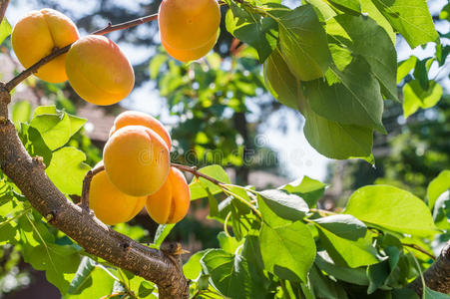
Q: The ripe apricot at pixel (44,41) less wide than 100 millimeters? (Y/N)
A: Y
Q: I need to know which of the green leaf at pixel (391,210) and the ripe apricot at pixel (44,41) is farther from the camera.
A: the green leaf
